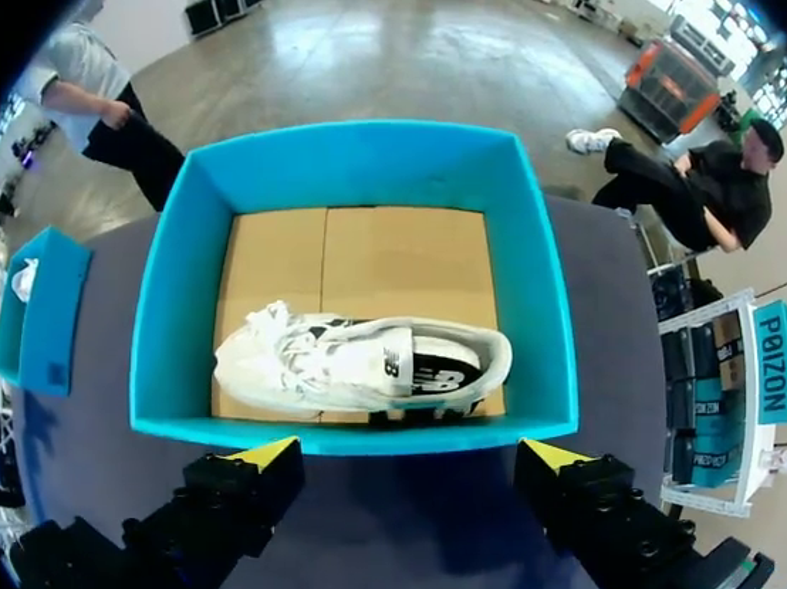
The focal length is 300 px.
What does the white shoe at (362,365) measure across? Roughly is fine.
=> About 7 centimeters, judging by the image.
